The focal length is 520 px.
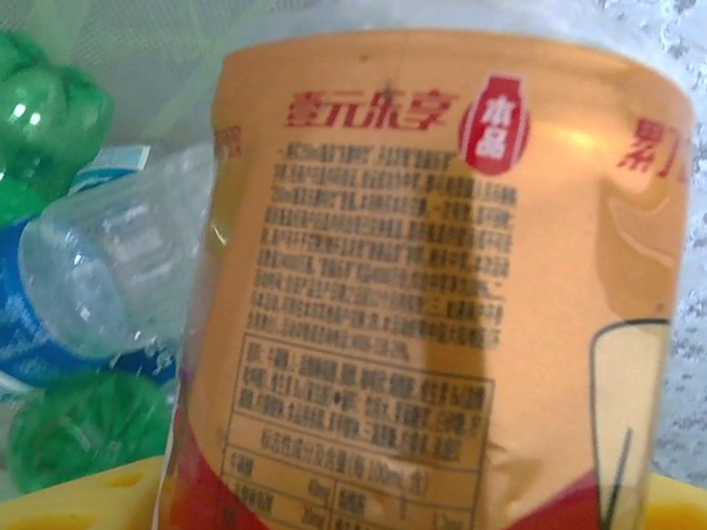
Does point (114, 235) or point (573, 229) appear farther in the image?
point (114, 235)

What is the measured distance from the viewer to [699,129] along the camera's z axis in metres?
0.368

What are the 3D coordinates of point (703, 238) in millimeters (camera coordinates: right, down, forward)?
(294, -22, 439)

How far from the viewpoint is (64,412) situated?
18.1cm

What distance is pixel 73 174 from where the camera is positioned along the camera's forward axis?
23.6 cm

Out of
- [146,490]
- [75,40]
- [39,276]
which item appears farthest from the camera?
[75,40]

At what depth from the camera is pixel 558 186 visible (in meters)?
0.056

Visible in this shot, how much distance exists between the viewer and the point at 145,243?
18.2 centimetres

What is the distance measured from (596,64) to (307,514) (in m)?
0.056

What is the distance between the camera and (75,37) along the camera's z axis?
0.242m

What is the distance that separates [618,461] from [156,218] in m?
0.165

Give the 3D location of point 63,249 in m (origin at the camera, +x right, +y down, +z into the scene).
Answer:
(-0.099, -0.005, 0.176)

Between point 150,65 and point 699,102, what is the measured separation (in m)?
0.349

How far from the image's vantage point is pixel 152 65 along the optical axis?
0.933 feet

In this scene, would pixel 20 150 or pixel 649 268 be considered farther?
pixel 20 150

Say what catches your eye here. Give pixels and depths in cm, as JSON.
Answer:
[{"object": "orange-labelled plastic bottle", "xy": [447, 311], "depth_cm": 5.4}]

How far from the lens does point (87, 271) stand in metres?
0.177

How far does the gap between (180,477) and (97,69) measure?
27.7 cm
